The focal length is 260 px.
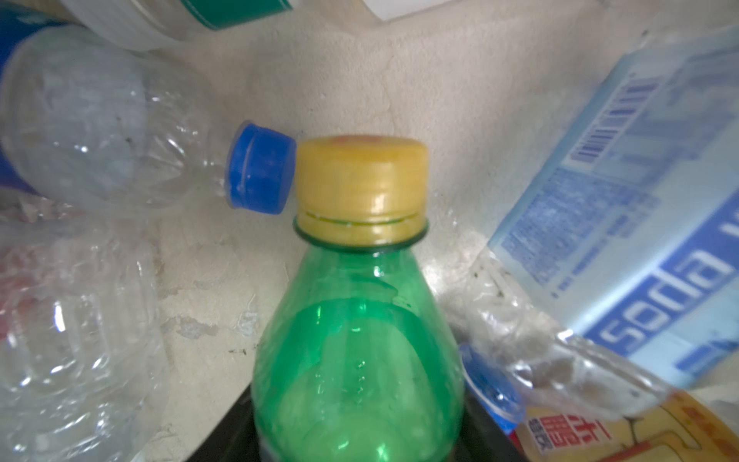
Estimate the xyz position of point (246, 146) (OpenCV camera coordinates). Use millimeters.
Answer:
(-37, -25, 88)

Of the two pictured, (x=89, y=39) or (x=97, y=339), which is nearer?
(x=89, y=39)

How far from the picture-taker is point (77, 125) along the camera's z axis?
0.07 m

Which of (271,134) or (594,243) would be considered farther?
(271,134)

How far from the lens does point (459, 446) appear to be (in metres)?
0.07

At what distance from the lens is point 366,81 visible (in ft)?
0.35

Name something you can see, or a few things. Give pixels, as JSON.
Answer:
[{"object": "yellow cap", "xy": [362, 188]}]

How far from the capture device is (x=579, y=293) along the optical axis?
0.07 m

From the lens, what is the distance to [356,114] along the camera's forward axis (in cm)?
11.1

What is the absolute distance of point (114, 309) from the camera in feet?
0.34

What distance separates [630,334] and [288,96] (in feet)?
0.45

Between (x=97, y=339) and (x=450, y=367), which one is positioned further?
(x=97, y=339)

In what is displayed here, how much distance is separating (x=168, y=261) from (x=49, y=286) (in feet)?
0.18

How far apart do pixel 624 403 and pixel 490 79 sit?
110 millimetres

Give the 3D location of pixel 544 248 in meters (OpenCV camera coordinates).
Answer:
(0.061, 0.007, 0.083)

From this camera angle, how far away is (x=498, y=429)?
0.06 metres

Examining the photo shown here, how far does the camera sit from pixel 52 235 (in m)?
0.09

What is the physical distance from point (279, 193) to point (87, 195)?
59mm
